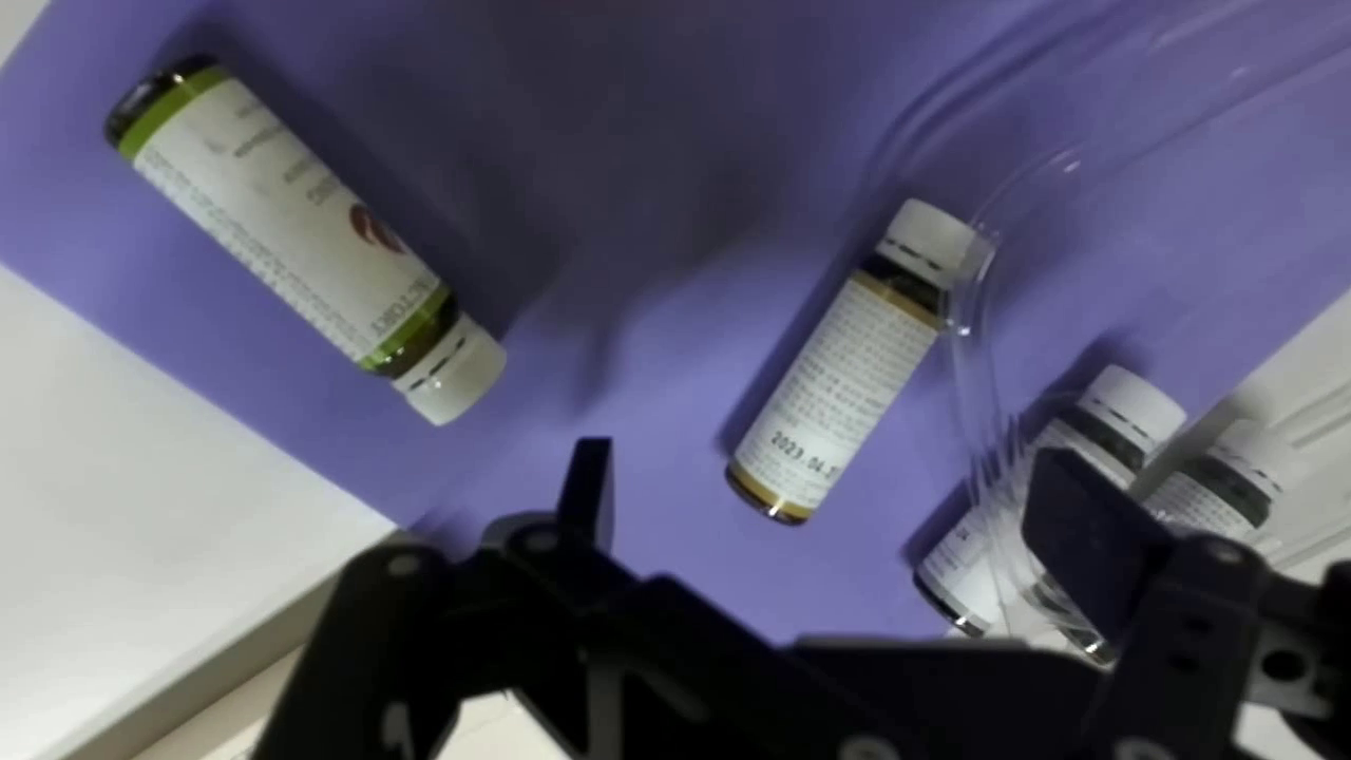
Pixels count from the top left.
narrower than 40 millimeters, the green-banded bottle? Answer: Yes.
